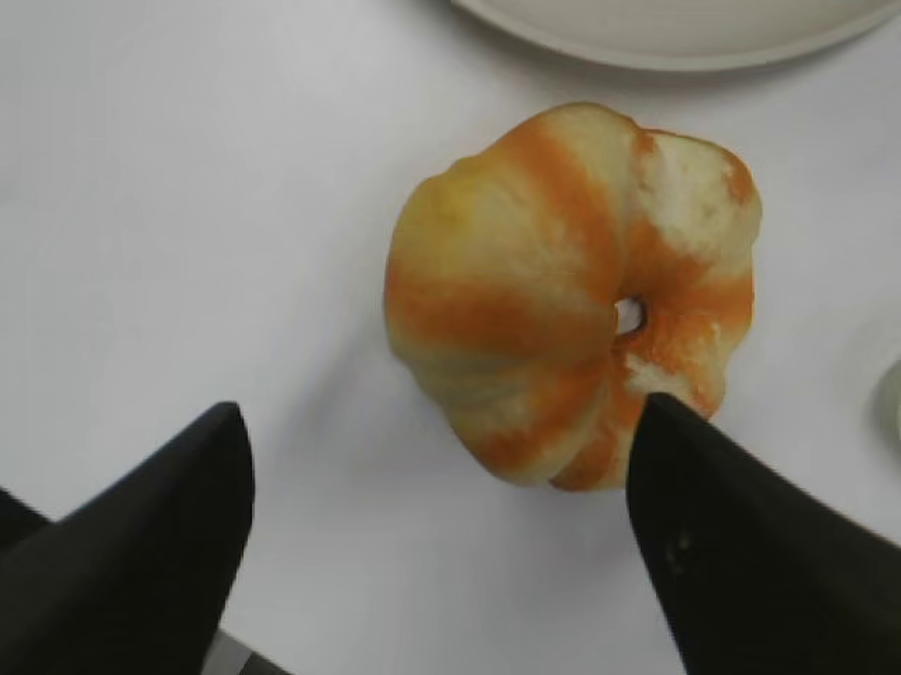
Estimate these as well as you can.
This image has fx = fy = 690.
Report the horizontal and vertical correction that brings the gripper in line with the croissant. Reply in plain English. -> Lining up the fingers on the croissant means moving them 23 mm right and 21 mm up.
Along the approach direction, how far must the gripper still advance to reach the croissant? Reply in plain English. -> For the fingertips to be even with the croissant, the arm must advance 21 mm.
